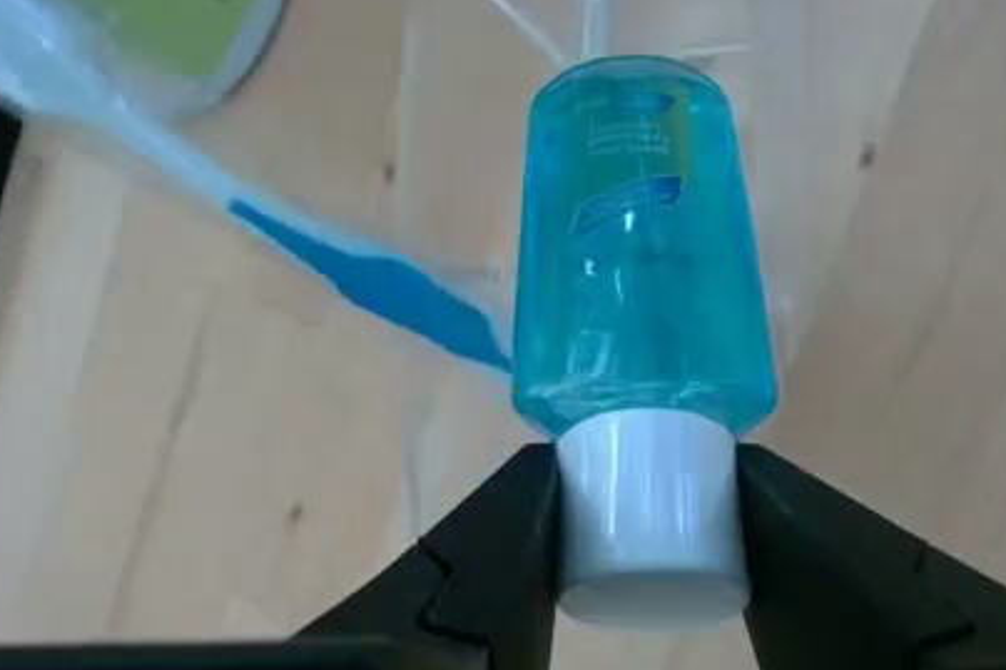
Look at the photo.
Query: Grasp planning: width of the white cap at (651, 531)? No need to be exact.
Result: 20 mm.
